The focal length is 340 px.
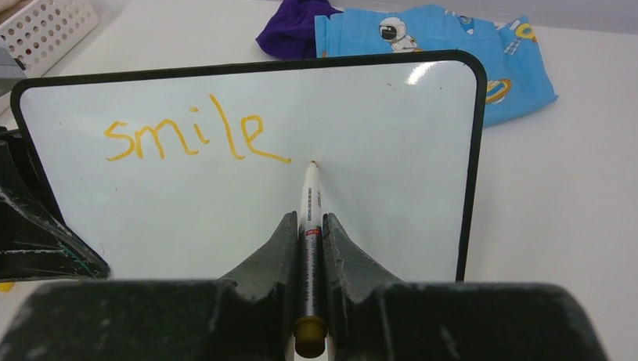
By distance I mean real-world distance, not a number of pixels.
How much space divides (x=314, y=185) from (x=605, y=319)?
302 mm

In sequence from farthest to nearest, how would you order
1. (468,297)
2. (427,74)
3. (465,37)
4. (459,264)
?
1. (465,37)
2. (459,264)
3. (427,74)
4. (468,297)

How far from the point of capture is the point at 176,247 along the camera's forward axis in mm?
251

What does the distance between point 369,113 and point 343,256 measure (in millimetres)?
126

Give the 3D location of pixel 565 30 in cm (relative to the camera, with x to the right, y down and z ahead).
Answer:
(36.8, -22.4, 50.6)

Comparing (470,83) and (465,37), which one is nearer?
(470,83)

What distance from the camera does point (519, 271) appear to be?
0.32 metres

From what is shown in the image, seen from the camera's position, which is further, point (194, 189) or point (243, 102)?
point (194, 189)

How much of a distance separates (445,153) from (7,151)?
295 mm

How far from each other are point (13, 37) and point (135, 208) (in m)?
0.41

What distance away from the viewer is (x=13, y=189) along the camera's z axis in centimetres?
23.0

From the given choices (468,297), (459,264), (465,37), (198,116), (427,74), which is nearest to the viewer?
(468,297)

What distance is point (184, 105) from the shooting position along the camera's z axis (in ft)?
0.69

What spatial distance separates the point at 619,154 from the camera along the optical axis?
387mm

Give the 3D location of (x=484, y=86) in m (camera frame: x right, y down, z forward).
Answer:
(0.094, -0.053, 0.193)

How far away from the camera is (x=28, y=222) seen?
0.23 m

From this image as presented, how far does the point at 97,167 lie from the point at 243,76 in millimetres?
125

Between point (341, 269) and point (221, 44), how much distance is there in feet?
1.72

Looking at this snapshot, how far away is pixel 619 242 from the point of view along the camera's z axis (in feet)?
1.09

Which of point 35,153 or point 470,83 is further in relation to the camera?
point 35,153

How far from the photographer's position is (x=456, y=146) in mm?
206

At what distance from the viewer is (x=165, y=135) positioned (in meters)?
0.22

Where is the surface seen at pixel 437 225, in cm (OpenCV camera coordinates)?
(7.9, 3.0, 22.7)
